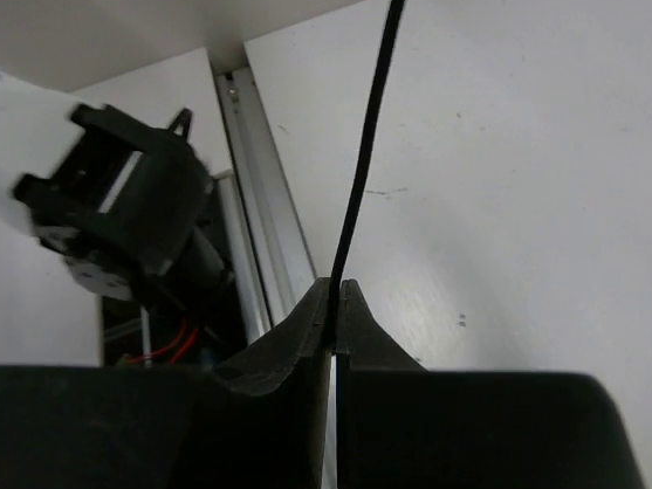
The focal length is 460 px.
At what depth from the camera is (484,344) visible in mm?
289

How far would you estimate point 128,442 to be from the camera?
1.24 inches

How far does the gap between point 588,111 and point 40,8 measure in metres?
0.494

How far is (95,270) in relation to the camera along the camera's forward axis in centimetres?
24.1

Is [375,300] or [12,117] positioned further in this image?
[375,300]

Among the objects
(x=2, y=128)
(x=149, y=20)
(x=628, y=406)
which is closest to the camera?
(x=2, y=128)

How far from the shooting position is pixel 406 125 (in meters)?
0.398

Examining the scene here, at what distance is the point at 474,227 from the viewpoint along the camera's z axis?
33.3cm

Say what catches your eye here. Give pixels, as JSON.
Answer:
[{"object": "thin black cable", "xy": [368, 130]}]

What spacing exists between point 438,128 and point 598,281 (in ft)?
0.586

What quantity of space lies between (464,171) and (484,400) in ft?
1.150

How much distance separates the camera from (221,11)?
47.1 cm

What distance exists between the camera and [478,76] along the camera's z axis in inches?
16.16

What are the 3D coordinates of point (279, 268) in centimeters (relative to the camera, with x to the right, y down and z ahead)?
(-3.6, 1.8, 36.1)

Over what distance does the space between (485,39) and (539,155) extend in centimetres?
15.4

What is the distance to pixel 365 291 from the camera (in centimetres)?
32.6

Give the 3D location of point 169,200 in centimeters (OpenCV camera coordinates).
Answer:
(-8.1, -2.3, 24.4)

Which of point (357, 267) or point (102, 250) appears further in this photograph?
point (357, 267)
